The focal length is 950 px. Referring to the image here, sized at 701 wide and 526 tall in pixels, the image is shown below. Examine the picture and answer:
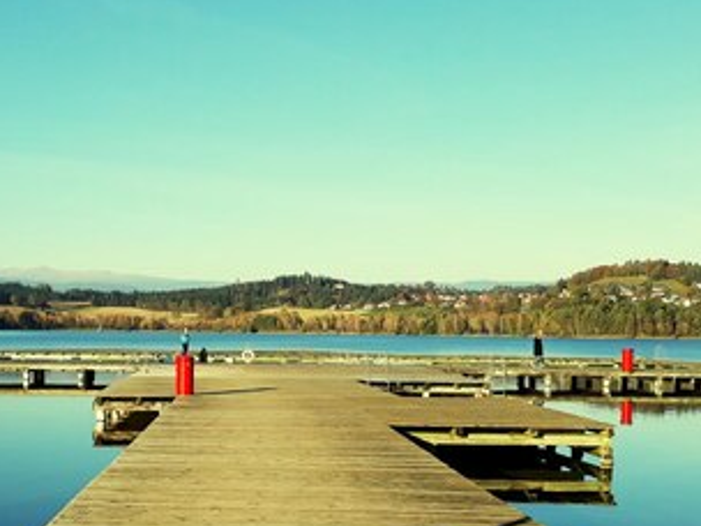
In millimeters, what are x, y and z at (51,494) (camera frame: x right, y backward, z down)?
(-6163, -18831, 4787)

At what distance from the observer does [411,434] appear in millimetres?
17755

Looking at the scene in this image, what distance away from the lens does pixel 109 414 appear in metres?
25.2

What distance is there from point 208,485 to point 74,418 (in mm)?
23808

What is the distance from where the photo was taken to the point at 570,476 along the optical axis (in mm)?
21134

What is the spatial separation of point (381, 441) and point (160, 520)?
698cm

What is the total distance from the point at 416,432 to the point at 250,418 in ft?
10.5

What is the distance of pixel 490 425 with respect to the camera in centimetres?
1813

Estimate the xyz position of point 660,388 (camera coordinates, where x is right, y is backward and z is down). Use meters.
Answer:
(13.12, -41.55, 5.46)

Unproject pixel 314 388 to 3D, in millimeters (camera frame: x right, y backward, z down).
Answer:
(-1007, -26483, 3552)

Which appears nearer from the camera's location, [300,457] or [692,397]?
[300,457]

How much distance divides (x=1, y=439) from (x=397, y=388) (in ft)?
40.1

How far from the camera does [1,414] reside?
110ft

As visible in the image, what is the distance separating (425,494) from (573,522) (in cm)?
802

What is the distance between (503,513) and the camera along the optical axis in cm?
1001

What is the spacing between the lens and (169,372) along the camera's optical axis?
33.2m

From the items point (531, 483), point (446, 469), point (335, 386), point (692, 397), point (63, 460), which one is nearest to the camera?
point (446, 469)

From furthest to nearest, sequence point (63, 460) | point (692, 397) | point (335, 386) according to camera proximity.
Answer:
point (692, 397) > point (335, 386) > point (63, 460)

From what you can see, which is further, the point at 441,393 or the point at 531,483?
the point at 441,393

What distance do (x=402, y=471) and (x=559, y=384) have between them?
99.0ft

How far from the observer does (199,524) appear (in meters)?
8.78

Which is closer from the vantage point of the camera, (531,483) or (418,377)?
(531,483)

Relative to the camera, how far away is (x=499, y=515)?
9.85m
